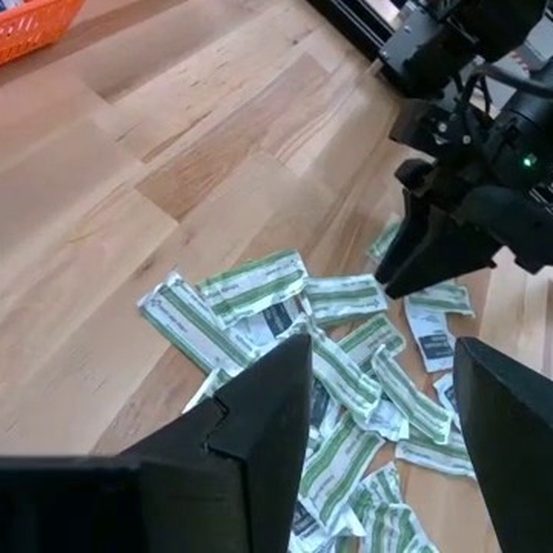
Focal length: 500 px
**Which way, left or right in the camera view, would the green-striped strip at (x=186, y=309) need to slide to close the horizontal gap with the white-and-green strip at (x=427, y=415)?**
right

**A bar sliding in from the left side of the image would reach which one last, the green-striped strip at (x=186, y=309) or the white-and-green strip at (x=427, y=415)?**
the white-and-green strip

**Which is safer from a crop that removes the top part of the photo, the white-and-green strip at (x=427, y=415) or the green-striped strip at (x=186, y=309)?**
the white-and-green strip

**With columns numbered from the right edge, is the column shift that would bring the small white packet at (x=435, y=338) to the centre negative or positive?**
positive

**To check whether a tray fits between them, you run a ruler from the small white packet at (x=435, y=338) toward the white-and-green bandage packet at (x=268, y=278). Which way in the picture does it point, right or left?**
left

